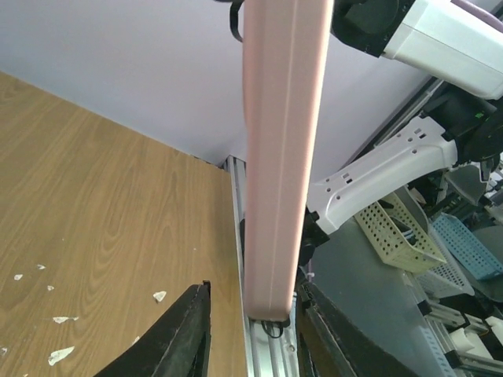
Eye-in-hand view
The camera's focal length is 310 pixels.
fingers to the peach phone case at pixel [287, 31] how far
~7.5 cm.
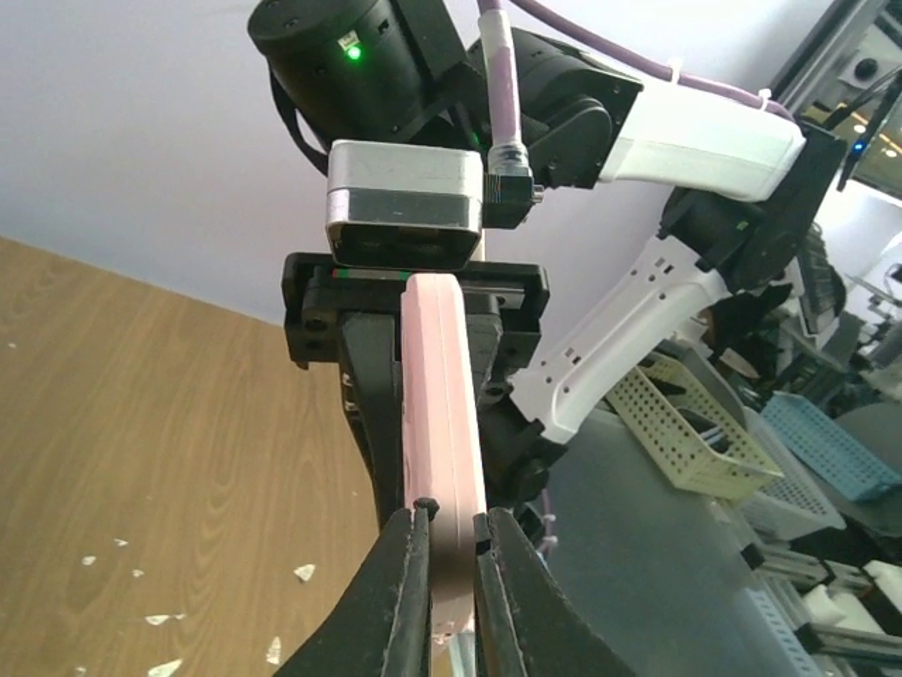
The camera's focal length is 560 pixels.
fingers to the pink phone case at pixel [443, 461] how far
~1.4 cm.
